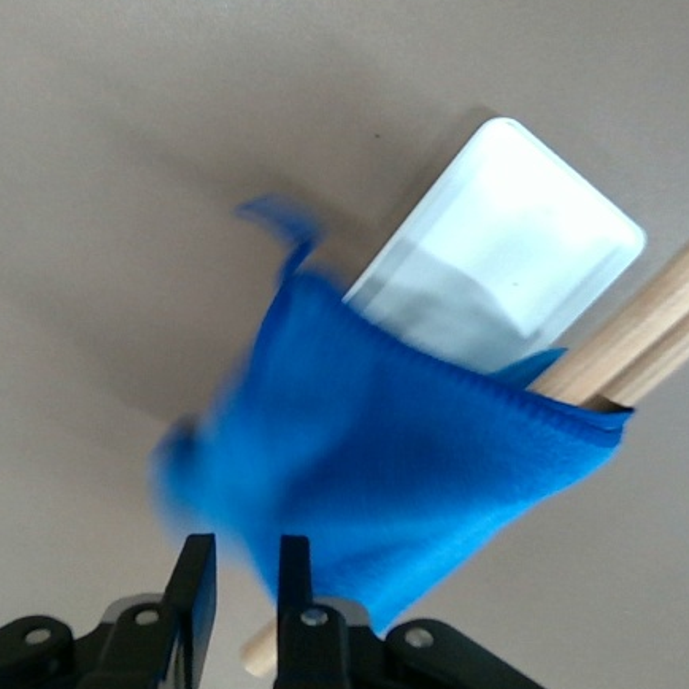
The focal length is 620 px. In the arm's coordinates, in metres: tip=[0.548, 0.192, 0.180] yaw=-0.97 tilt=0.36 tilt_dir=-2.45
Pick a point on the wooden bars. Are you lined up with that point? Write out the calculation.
Wooden bars: at (685, 292)
Spot straight below the gripper: (251, 333)
Offset right in the picture ≈ 0.133 m
Offset up in the picture ≈ 0.065 m
Picture right, in the arm's axes = (cos(yaw), sin(yaw)) = (cos(-0.97), sin(-0.97)) = (0.565, -0.825)
Picture up, in the arm's axes = (-sin(yaw), cos(yaw)) = (0.825, 0.565)
Move = offset right × picture right + offset up × picture up = 0.133 × (0.565, -0.825) + 0.065 × (0.825, 0.565) = (0.129, -0.073) m
Goal = tip + move = (0.548, 0.192) + (0.129, -0.073) = (0.677, 0.119) m
Length of the move = √(0.129² + (-0.073)²) = 0.148 m
Lined up (within 0.02 m)? 0.148 ≥ 0.02, so no
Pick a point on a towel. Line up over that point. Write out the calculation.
Towel: at (408, 469)
Spot straight below the gripper: (251, 333)
Offset right in the picture ≈ 0.062 m
Offset up in the picture ≈ -0.017 m
Picture right, in the arm's axes = (cos(yaw), sin(yaw)) = (cos(-0.97), sin(-0.97)) = (0.565, -0.825)
Picture up, in the arm's axes = (-sin(yaw), cos(yaw)) = (0.825, 0.565)
Move = offset right × picture right + offset up × picture up = 0.062 × (0.565, -0.825) + (-0.017) × (0.825, 0.565) = (0.021, -0.061) m
Goal = tip + move = (0.548, 0.192) + (0.021, -0.061) = (0.569, 0.131) m
Length of the move = √(0.021² + (-0.061)²) = 0.065 m
Lined up before the move (within 0.02 m)? 0.065 ≥ 0.02, so no
